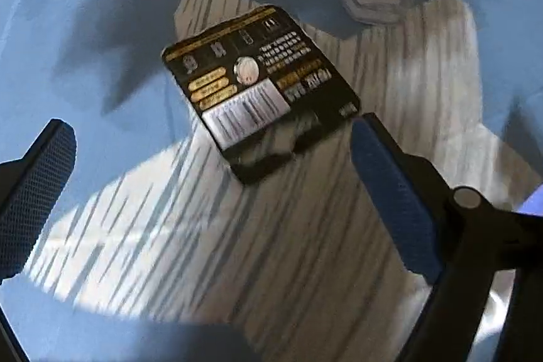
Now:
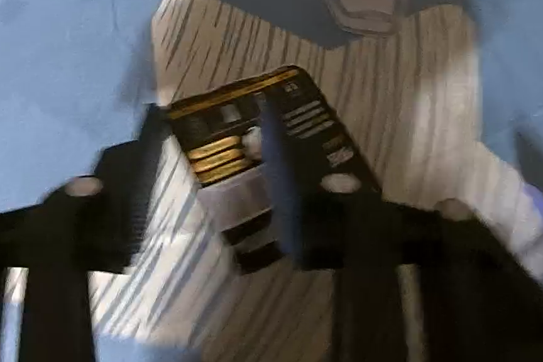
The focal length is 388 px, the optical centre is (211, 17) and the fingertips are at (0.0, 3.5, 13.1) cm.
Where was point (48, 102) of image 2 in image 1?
[78, 96]
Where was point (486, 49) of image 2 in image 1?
[484, 37]
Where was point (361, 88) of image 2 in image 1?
[373, 76]
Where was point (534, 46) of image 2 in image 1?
[529, 35]
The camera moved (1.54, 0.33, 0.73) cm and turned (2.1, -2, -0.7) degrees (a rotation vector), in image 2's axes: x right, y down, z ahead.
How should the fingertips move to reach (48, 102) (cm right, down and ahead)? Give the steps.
In image 1: (78, 96)
Lens distortion: too large to triangulate
Depth ≈ 13.7 cm
Right of the camera ≈ -6.3 cm
Down from the camera ≈ 3.3 cm
From the fingertips = (right, down, depth) - fingertips = (-6.3, 3.3, 13.7) - (0.0, 3.5, 13.1) = (-6.3, -0.2, 0.6) cm
Between the fingers? no
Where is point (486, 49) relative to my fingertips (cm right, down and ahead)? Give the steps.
In image 1: (484, 37)
Lens distortion: too large to triangulate
Depth ≈ 15.4 cm
Right of the camera ≈ 13.5 cm
Down from the camera ≈ 1.6 cm
From the fingertips = (right, down, depth) - fingertips = (13.5, 1.6, 15.4) - (0.0, 3.5, 13.1) = (13.5, -1.9, 2.3) cm
Between the fingers? no
